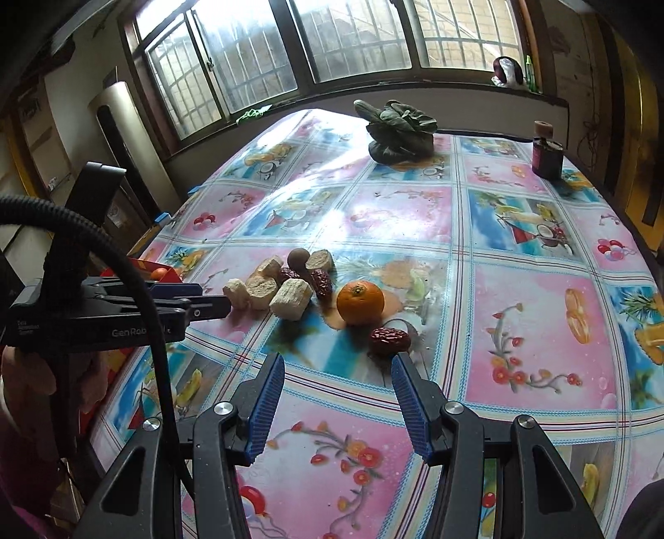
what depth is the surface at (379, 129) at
about 37.4cm
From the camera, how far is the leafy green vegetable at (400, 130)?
about 35.9cm
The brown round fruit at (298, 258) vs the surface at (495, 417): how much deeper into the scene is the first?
about 11.7cm
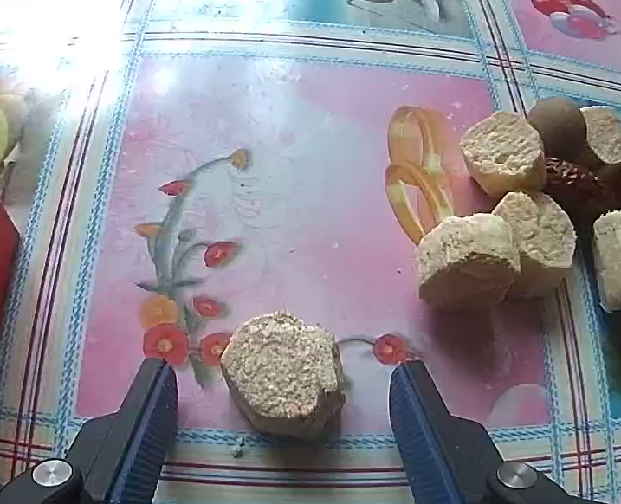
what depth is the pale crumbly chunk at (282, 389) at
about 11.2cm
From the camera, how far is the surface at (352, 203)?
about 15.6cm
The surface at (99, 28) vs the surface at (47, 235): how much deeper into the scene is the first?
about 3.9cm
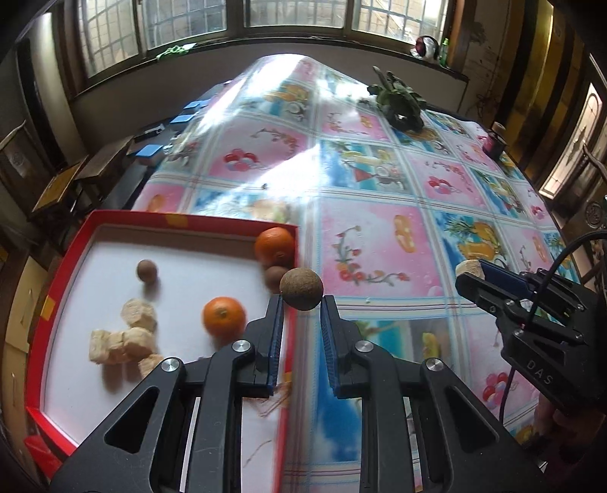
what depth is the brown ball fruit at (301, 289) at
about 11.9cm
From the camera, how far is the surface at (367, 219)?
about 25.7cm
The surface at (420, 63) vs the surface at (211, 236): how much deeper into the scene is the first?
about 65.8cm
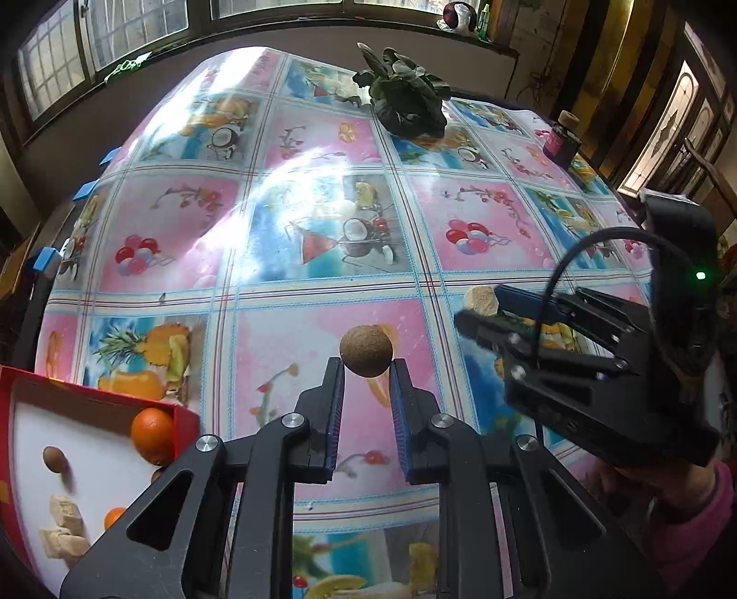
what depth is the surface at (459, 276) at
about 21.1cm
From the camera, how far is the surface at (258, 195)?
about 24.1cm
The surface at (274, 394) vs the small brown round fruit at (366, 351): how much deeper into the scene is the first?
about 4.1cm
